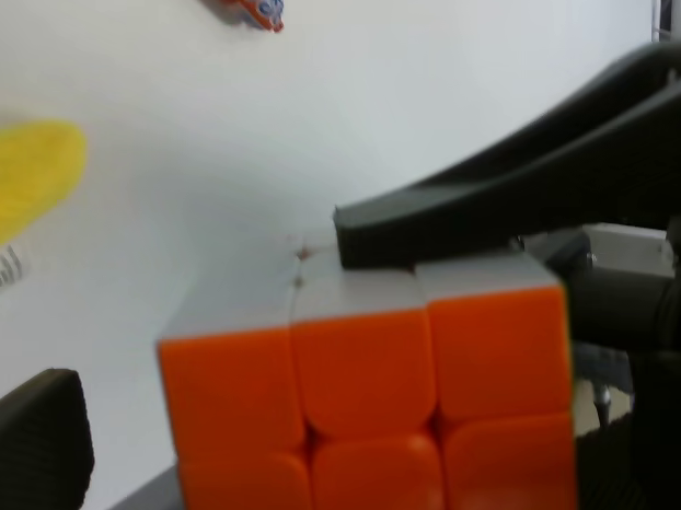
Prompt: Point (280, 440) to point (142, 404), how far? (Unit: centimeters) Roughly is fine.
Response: 28 centimeters

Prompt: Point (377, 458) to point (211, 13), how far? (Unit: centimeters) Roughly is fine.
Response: 30 centimeters

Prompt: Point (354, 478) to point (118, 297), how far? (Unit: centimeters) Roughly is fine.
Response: 26 centimeters

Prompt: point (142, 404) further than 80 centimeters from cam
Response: No

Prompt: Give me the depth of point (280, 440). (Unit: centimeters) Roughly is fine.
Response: 11 centimeters

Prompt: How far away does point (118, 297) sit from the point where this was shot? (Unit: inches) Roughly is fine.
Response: 14 inches

